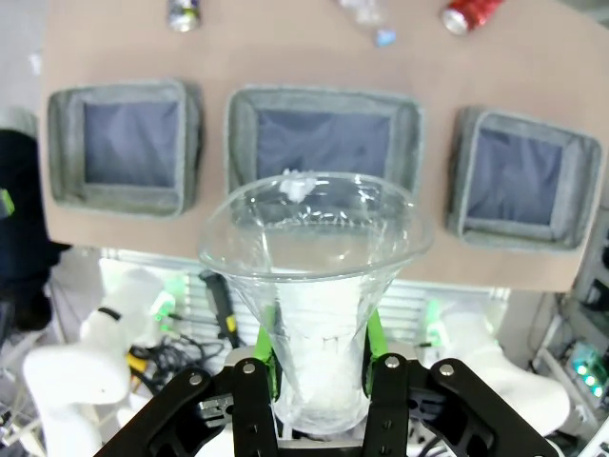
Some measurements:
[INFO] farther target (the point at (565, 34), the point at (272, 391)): the point at (565, 34)
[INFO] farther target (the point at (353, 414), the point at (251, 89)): the point at (251, 89)
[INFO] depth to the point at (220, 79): 20.8 inches
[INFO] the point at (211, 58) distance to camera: 20.3 inches
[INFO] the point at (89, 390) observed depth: 18.9 inches
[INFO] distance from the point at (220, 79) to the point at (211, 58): 1.6 inches
